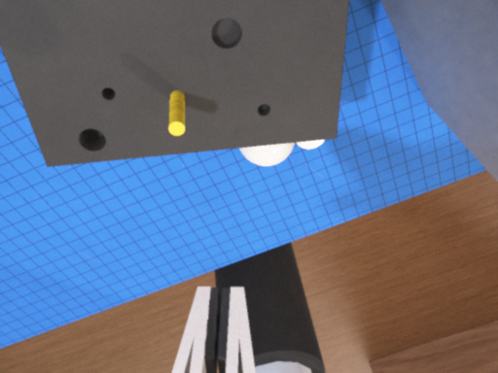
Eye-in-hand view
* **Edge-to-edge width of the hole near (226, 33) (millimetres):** 11
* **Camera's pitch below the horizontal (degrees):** 52
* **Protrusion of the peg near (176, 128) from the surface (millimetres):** 24
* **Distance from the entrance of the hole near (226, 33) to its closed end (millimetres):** 5
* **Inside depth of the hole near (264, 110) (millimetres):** 5
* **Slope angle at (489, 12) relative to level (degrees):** 90
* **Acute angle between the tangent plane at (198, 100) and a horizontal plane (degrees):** 0
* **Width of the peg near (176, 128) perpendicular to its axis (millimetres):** 6
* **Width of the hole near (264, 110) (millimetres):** 5
